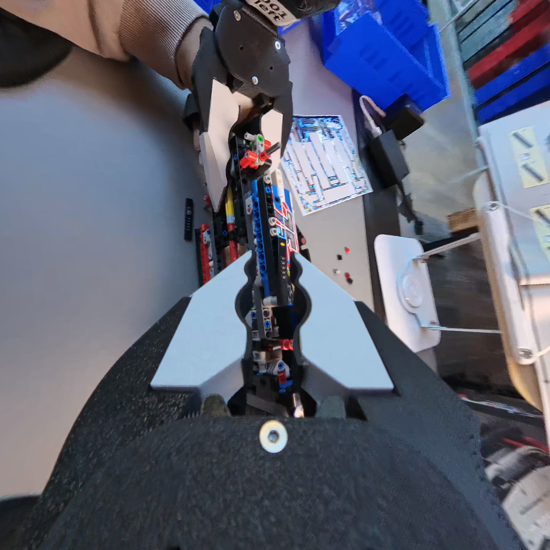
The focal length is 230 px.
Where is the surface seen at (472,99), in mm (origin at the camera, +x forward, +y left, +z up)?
(3539, -3025, 2695)

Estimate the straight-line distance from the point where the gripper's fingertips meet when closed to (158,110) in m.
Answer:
0.25

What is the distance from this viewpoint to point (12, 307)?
0.18m

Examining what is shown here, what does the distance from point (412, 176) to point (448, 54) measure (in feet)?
9.43

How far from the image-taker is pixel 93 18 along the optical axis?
7.96 inches

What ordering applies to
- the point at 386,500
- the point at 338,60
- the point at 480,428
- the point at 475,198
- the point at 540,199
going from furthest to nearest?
1. the point at 338,60
2. the point at 480,428
3. the point at 475,198
4. the point at 540,199
5. the point at 386,500

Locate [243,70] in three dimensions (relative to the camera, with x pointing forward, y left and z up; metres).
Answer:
(0.193, 0.026, 0.171)

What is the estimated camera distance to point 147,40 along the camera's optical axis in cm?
21.4

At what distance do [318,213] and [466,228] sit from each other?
95.20 inches

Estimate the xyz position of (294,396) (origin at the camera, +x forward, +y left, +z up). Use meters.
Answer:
(0.147, -0.012, -0.077)

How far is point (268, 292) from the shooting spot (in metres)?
0.16

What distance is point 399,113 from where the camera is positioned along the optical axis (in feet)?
1.63

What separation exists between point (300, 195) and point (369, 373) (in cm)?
32.8

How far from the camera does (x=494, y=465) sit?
13.63 inches

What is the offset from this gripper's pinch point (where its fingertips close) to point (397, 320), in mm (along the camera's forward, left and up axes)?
(268, -223, -97)

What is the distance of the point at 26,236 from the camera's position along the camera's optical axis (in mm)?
190

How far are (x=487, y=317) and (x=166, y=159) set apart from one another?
3127mm

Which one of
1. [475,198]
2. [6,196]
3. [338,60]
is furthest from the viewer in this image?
[338,60]

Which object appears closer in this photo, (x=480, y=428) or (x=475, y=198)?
(x=475, y=198)

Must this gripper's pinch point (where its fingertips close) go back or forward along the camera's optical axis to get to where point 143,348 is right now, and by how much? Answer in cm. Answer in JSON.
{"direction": "back", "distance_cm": 7.9}

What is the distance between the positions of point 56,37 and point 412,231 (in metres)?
0.60

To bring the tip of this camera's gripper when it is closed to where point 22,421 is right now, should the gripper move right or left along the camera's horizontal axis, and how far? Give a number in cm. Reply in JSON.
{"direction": "left", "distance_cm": 18.8}

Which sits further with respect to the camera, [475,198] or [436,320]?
[436,320]

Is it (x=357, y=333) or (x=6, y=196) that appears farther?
(x=6, y=196)

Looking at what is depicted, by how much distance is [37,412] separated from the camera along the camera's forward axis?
0.18m

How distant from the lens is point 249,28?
0.19 metres

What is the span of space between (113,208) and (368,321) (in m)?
0.25
